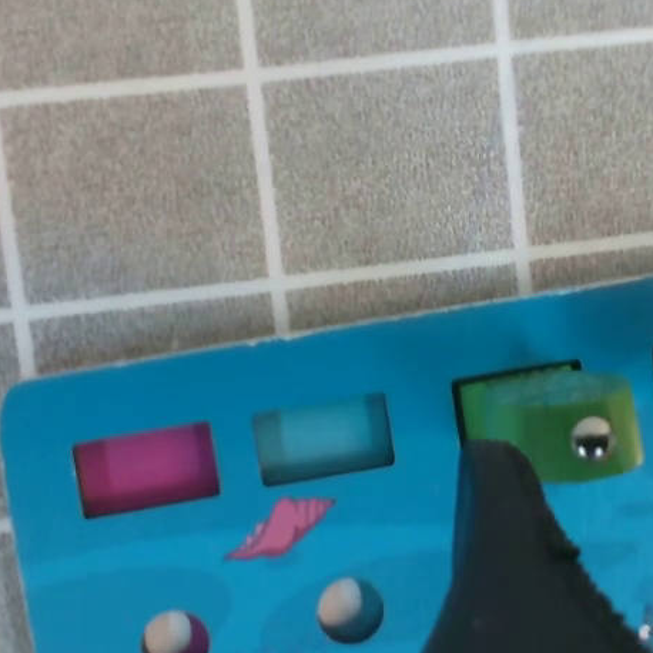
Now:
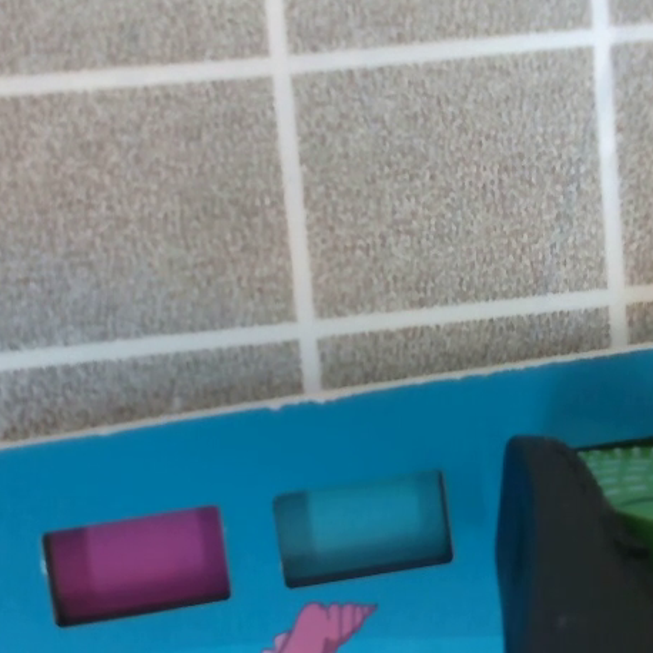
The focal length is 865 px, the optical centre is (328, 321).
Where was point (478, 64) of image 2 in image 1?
[407, 73]
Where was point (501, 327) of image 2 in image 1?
[431, 280]
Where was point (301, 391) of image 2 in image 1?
[273, 332]
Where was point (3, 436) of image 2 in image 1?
[39, 371]
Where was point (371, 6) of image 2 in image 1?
[322, 29]
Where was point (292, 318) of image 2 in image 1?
[265, 275]
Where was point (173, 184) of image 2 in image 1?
[169, 170]
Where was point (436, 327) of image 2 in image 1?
[380, 280]
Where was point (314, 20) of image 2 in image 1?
[278, 40]
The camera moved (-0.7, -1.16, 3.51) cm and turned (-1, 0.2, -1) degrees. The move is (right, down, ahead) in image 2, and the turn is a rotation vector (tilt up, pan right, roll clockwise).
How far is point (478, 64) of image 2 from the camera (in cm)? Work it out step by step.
In image 1: (407, 73)
Lens distortion: small
With the camera's turn undone = (407, 73) rotated by (1, -0.2, 1) degrees = (409, 58)
Shift in x = 409 - 478 = -69 px
Pixels from centre = 409 - 328 = 81 px
Depth = (focal length * move right - pixels from centre * move ahead) / shift = (865 * (-0.7) - 81 * 3.51) / (-69) = (-605.5 - 284.31) / (-69) = -889.81 / (-69) = 12.9 cm
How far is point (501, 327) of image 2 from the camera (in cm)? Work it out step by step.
In image 1: (431, 280)
Lens distortion: small
With the camera's turn undone = (431, 280) rotated by (1, -0.2, 1) degrees = (429, 267)
Shift in x = 429 - 501 = -72 px
Pixels from centre = 429 - 328 = 101 px
Depth = (focal length * move right - pixels from centre * move ahead) / shift = (865 * (-0.7) - 101 * 3.51) / (-72) = (-605.5 - 354.51) / (-72) = -960.01 / (-72) = 13.3 cm
